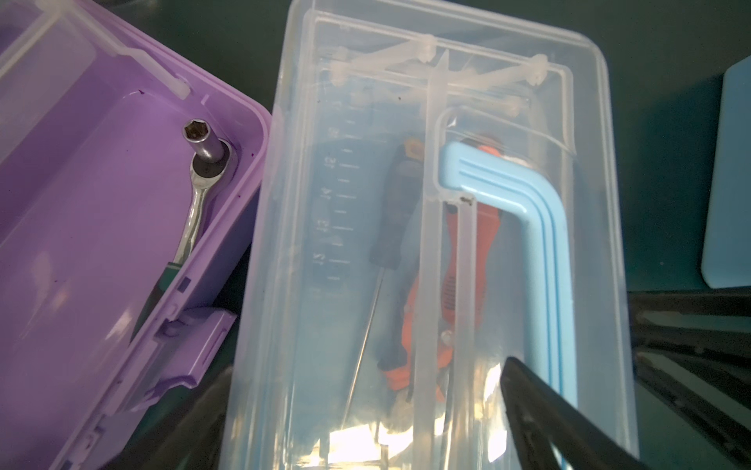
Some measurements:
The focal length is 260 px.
| camera range to the purple toolbox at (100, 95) | 19.3 cm |
| lateral gap from the jaws to the purple toolbox | 20.1 cm left |
